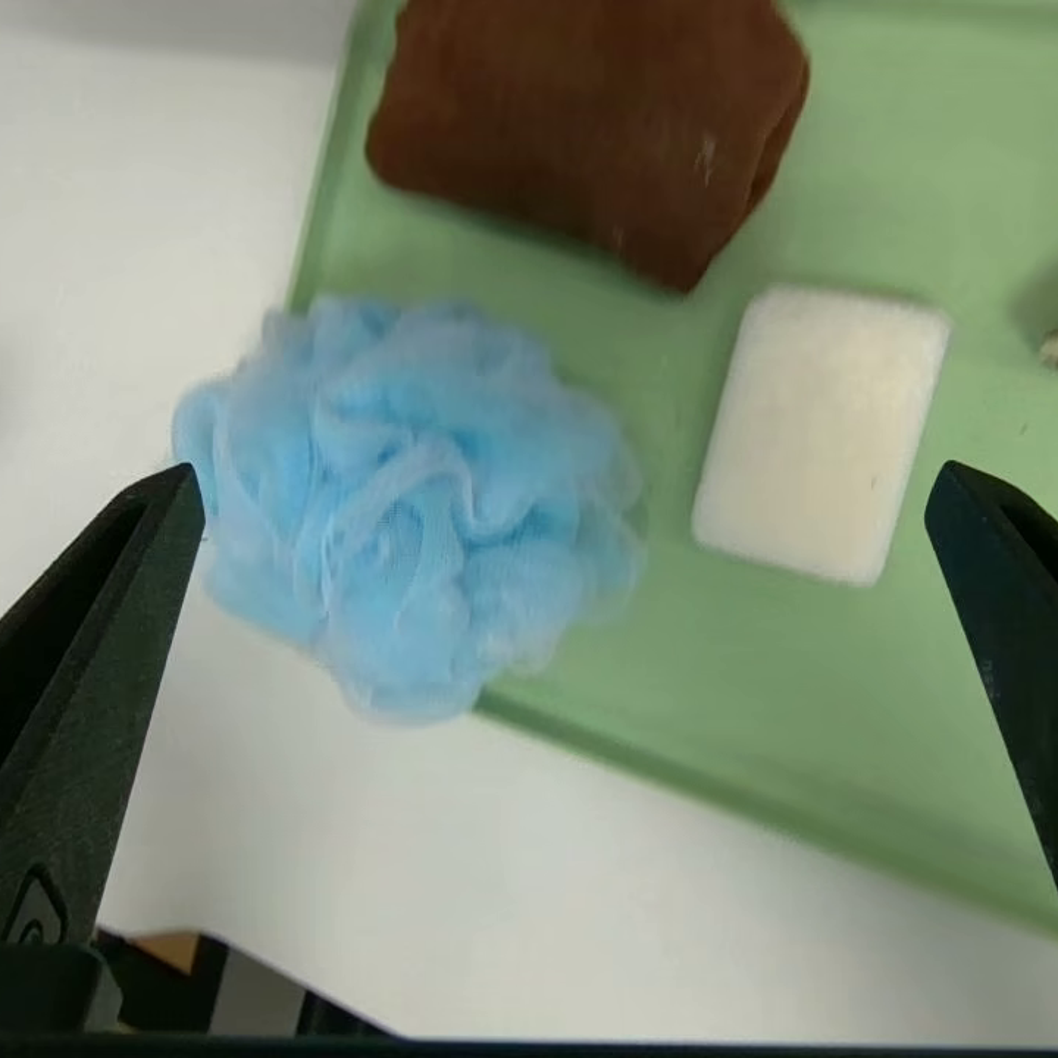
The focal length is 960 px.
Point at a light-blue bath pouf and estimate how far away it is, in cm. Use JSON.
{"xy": [416, 475], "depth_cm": 25.6}
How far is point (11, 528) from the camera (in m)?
0.456
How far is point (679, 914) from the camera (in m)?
0.336
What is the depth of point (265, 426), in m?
0.259
